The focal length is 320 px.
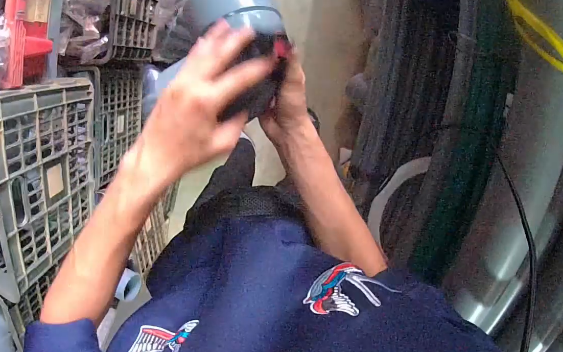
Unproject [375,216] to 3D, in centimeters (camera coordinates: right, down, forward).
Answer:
(30.5, 11.9, 97.2)

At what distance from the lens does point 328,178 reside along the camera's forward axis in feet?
1.326

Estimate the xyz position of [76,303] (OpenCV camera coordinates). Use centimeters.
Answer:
(-21.9, 13.8, 27.1)

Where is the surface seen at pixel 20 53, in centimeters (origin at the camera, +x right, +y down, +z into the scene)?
(-44.3, -24.4, 38.9)

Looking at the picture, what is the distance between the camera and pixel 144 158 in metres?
0.288

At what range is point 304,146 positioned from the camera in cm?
40.0

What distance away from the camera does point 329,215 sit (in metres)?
0.398

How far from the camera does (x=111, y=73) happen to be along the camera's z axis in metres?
0.751

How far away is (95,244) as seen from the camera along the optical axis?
28.0 centimetres

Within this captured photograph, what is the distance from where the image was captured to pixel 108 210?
28.4 centimetres

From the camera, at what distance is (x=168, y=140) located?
28.7cm

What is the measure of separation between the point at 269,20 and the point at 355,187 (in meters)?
0.750

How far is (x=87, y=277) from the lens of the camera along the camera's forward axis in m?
0.277
